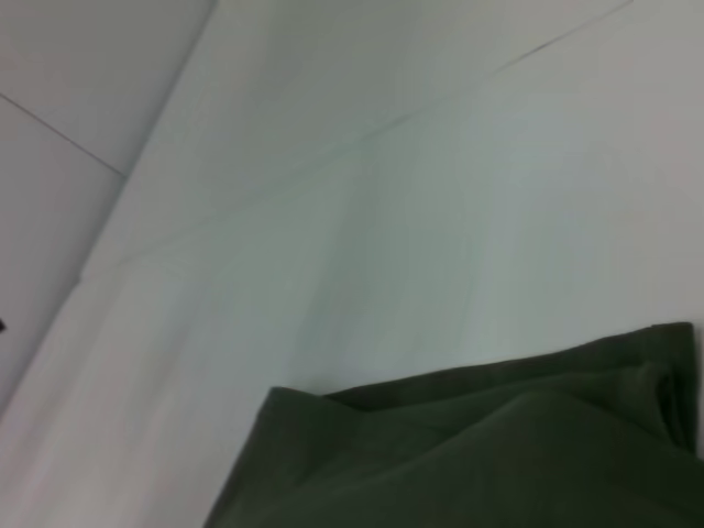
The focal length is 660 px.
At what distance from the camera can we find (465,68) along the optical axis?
46.6 cm

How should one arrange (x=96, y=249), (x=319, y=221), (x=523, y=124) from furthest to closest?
(x=96, y=249), (x=319, y=221), (x=523, y=124)

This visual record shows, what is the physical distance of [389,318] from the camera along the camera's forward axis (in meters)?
0.377

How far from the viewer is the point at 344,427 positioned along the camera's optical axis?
0.315 m

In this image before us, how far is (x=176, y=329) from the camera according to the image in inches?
23.08

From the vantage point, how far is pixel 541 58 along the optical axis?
40.7 centimetres

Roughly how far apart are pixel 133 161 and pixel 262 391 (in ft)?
2.351

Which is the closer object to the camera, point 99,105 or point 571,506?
point 571,506

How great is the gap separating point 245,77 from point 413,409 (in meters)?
0.641

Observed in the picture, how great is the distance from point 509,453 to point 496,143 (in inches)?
8.44

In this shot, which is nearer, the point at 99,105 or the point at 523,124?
the point at 523,124

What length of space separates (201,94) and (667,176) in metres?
0.788

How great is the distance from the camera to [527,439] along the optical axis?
9.24 inches

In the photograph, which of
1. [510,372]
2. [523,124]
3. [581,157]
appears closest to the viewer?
[510,372]

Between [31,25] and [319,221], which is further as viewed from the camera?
[31,25]

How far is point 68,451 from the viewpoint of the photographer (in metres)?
0.610

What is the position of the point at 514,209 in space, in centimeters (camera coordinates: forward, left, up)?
(35.2, -8.2, 3.1)

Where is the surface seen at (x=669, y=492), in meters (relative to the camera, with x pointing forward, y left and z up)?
(0.196, -0.091, -0.065)

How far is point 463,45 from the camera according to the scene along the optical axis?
486mm

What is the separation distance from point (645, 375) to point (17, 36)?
0.994 meters

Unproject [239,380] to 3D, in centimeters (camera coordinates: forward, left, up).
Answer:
(46.2, 8.2, -7.8)

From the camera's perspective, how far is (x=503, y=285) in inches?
12.89

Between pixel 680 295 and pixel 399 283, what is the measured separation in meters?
0.165
